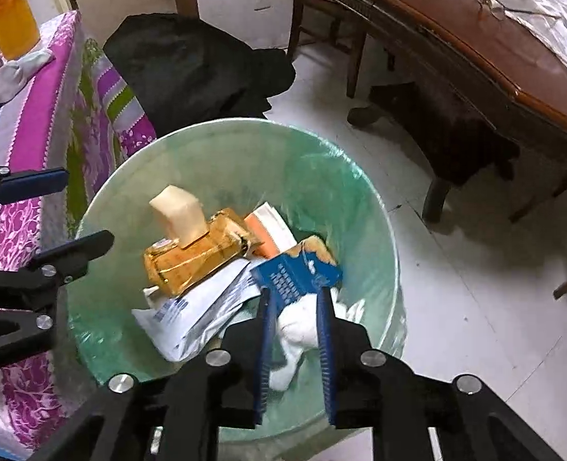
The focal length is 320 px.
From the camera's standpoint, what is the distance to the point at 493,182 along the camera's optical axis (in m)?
1.135

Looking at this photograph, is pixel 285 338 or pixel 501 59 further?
pixel 501 59

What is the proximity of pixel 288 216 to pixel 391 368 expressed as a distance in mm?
279

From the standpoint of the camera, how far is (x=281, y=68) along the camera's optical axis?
55.78 inches

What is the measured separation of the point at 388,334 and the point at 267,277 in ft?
0.425

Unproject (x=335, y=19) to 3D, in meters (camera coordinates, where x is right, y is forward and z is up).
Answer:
(0.283, 1.476, 1.179)

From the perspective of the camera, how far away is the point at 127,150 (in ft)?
2.504

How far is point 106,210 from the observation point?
9.44 inches

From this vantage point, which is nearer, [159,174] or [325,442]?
[325,442]

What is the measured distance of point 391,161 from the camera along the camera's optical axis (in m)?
1.188

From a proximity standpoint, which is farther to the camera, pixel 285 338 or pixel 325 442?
pixel 285 338

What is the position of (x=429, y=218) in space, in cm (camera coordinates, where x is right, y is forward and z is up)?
(52.2, 105.3, 3.9)

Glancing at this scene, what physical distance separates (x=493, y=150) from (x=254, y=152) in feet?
3.681

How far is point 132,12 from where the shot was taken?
1233mm

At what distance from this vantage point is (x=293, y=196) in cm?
32.4

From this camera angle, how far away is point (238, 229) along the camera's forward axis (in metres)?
0.299

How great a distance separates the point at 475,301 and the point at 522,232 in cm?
41.6

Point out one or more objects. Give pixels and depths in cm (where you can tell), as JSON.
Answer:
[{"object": "rag", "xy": [300, 327], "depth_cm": 25.2}, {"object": "grey cloth", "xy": [13, 71]}]
